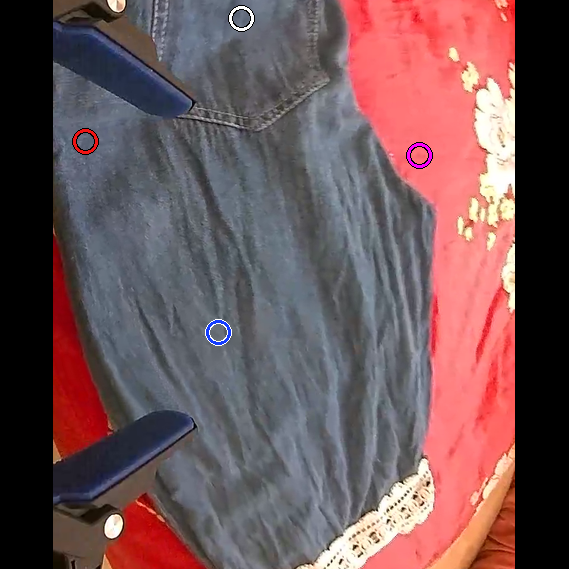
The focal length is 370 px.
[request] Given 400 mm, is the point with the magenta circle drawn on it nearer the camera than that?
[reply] Yep
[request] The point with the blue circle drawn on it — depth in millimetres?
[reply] Roughly 171 mm
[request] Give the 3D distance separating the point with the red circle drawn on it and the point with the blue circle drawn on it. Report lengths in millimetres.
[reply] Roughly 103 mm
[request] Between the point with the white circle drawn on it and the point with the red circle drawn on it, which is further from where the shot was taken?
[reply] The point with the white circle drawn on it
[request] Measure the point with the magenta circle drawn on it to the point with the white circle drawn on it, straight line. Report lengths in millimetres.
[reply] Roughly 181 mm
